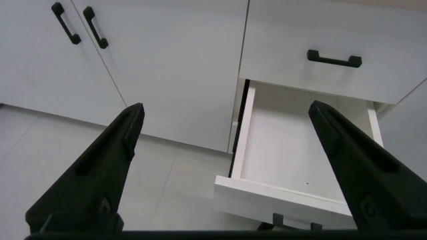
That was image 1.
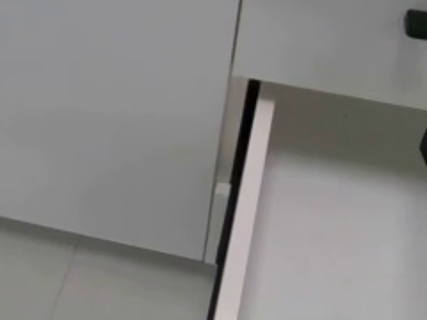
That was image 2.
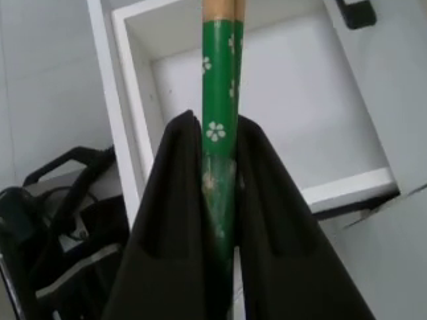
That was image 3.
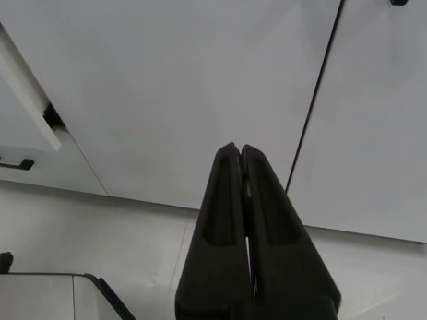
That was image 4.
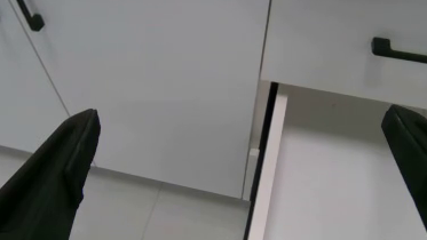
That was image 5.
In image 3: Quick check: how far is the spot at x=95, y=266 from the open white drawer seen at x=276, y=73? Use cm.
49.7

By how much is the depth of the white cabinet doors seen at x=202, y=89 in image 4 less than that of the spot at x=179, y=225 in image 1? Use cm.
44.2

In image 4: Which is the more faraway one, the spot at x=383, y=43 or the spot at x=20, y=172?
spot at x=20, y=172

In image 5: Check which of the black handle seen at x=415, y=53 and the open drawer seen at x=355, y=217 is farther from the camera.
open drawer

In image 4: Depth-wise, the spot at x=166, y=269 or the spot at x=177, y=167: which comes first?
spot at x=177, y=167

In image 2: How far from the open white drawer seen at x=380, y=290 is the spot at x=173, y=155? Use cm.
28.2

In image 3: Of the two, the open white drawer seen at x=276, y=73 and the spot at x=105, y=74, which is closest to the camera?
spot at x=105, y=74

